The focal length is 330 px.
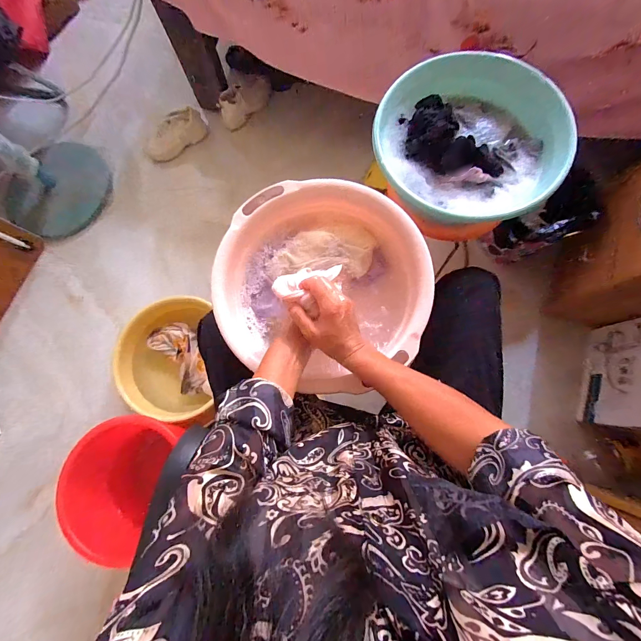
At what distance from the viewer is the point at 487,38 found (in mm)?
786

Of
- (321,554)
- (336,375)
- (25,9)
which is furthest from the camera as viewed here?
(25,9)

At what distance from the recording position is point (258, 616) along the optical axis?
0.609 feet

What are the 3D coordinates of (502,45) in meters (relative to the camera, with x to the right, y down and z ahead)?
(0.441, -0.668, 0.797)

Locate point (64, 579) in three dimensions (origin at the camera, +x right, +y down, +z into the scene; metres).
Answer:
(-0.837, 0.848, 1.073)

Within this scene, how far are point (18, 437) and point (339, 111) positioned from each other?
1.523 metres

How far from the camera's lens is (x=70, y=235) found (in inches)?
48.55

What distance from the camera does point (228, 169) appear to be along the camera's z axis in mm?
1313

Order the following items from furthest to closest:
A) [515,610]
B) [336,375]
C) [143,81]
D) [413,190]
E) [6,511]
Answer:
[143,81], [6,511], [413,190], [336,375], [515,610]

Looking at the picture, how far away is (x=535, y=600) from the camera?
0.187 m

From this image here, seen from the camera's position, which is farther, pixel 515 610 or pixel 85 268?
pixel 85 268

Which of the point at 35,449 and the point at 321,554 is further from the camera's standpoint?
the point at 35,449

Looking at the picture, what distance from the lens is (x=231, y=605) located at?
19.2 cm

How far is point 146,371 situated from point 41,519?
1.932 feet

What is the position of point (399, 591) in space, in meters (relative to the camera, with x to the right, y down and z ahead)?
(0.050, 0.172, 0.208)

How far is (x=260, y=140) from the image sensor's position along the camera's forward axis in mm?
1281

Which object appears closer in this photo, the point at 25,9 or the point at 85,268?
the point at 85,268

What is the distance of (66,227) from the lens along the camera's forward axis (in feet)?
4.048

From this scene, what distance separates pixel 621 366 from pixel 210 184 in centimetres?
150.0

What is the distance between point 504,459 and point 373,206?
0.421 meters

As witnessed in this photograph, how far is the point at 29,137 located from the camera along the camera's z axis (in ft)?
4.320

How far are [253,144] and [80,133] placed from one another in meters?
0.695

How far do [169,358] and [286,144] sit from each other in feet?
2.960
